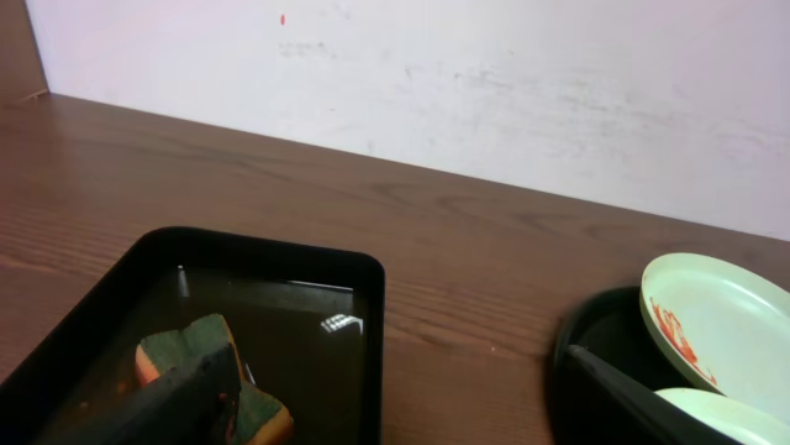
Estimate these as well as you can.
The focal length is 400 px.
In the pointing direction, the distance still to close between the jaws and the rectangular tray at pixel 298,294 is 0.20 m.
Aligning the TCP with the rectangular tray at pixel 298,294 requires a shift to the left.
